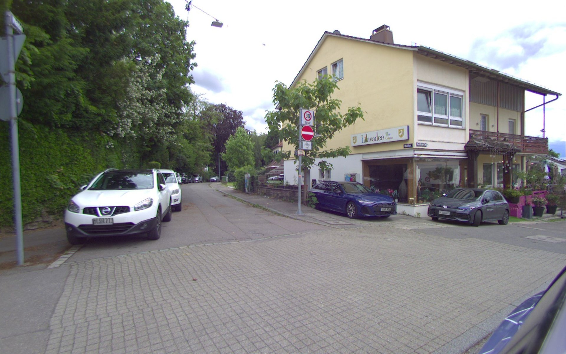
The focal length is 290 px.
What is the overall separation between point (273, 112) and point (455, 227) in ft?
26.8

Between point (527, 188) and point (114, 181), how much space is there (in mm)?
21707

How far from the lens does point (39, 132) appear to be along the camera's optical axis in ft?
24.7

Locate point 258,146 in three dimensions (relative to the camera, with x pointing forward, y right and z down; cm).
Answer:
(6196, -435, -562)

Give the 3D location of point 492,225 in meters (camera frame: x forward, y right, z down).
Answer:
(11.10, 8.09, 1.88)

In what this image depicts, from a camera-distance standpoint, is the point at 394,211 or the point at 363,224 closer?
the point at 363,224

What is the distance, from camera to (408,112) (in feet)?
42.9

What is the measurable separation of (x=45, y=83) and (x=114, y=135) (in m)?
4.44

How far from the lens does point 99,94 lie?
9.37 meters

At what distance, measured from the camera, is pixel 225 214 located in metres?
10.8

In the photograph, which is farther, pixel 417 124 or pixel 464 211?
pixel 417 124

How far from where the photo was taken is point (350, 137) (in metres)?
16.3

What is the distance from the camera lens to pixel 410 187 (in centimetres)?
1334

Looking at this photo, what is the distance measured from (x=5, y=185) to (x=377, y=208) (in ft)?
36.0

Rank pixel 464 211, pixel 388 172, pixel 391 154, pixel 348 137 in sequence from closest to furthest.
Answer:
pixel 464 211 < pixel 391 154 < pixel 348 137 < pixel 388 172

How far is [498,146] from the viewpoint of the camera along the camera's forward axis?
49.4 ft

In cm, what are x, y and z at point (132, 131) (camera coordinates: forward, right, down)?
(1172, -588, -163)

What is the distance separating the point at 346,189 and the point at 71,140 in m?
11.0

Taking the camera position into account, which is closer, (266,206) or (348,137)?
(266,206)

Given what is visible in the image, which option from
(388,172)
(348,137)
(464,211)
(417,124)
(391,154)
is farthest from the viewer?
(388,172)

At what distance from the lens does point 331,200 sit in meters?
12.9

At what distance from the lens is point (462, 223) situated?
1155 cm

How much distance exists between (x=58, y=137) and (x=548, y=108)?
2758 centimetres
